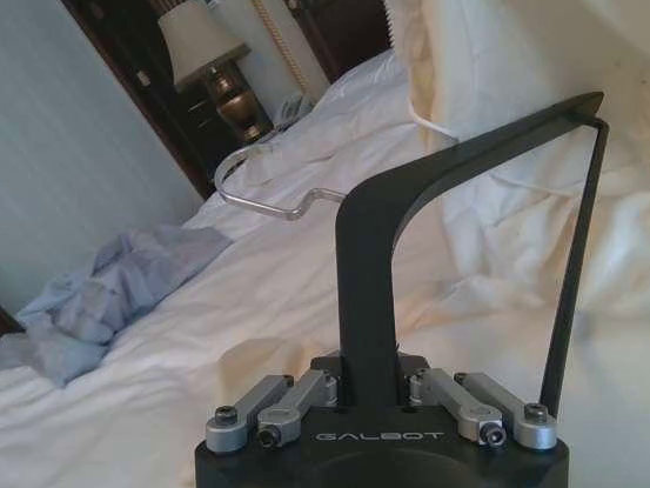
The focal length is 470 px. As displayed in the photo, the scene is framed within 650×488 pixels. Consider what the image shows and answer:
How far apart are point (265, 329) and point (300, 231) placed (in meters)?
0.227

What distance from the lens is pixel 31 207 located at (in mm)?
2939

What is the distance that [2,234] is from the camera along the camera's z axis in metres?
2.825

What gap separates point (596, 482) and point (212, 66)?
95.56 inches

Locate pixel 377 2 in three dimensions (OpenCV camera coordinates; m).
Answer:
(0.221, -0.999, 1.940)

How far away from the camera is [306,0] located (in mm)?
2092

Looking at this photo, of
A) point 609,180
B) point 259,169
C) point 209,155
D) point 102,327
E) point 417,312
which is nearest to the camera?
point 417,312

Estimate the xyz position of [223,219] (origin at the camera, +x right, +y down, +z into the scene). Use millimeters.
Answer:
(-260, -63, 1211)

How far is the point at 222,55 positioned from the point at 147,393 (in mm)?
2089

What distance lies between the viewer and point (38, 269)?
2921mm

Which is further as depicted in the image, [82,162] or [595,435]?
[82,162]

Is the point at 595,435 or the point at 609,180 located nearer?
the point at 595,435

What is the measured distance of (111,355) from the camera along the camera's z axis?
2.308 feet

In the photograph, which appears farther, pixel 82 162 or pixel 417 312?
pixel 82 162

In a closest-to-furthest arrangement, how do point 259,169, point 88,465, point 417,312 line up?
1. point 417,312
2. point 88,465
3. point 259,169

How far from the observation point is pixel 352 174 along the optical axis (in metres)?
0.830

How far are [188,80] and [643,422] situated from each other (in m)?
2.489

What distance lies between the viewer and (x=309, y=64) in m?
2.347

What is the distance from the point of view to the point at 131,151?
3388mm

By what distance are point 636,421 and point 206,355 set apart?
0.443m

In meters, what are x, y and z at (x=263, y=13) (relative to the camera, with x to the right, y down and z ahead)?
(-0.298, -1.131, 2.314)

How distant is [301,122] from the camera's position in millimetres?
1671

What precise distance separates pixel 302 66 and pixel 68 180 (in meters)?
1.791
